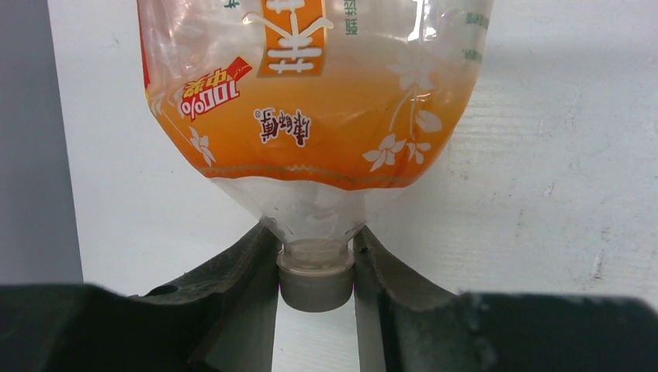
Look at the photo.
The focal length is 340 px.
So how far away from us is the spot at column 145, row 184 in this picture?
8 in
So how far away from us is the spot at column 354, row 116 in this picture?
3 in
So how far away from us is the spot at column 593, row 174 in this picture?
5 in
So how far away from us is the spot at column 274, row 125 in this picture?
4 in
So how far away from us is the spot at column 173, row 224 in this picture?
8 in
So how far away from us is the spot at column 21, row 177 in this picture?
8 in
